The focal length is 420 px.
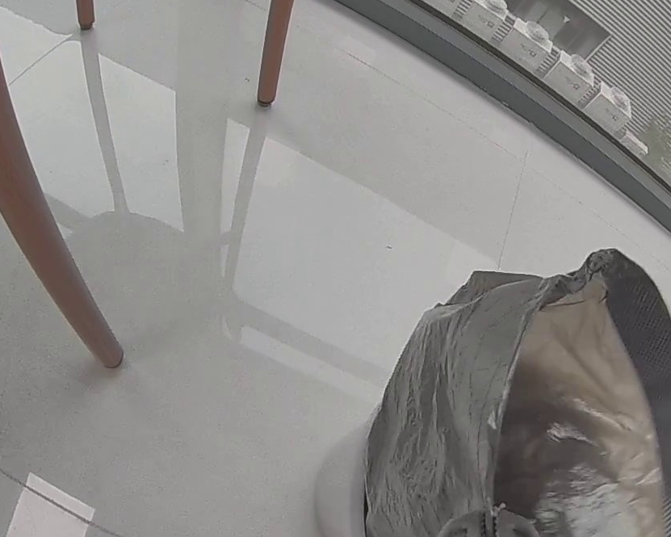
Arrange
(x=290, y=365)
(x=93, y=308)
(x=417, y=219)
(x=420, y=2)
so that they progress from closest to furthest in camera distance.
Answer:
(x=93, y=308) < (x=290, y=365) < (x=417, y=219) < (x=420, y=2)

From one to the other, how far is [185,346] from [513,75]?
29.65 inches

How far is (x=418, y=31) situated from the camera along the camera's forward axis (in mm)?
735

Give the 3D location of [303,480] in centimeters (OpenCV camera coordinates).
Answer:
(-4.3, 21.5, 41.5)

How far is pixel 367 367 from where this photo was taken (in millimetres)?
480

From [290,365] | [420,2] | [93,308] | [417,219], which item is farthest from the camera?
[420,2]

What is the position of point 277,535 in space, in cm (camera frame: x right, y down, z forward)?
(-7.3, 26.3, 38.7)

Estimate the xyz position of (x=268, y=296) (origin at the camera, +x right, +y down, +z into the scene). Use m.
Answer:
(-0.076, 0.031, 0.486)

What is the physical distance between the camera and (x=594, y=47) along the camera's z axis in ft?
2.16

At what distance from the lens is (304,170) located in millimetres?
564

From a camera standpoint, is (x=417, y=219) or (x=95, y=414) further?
(x=417, y=219)

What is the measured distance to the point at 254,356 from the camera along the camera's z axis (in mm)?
456

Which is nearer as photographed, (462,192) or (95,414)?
(95,414)

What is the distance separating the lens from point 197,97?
56.8cm

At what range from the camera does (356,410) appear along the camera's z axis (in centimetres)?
45.7

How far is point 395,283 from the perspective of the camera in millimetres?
532

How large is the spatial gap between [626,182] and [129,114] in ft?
3.04

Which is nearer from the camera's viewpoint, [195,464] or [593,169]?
[195,464]

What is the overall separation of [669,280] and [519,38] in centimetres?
60.9

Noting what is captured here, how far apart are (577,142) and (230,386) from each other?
79.0 cm

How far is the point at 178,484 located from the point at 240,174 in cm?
35.4

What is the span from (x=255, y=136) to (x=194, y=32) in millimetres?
221

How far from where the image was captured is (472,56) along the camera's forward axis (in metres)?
0.74
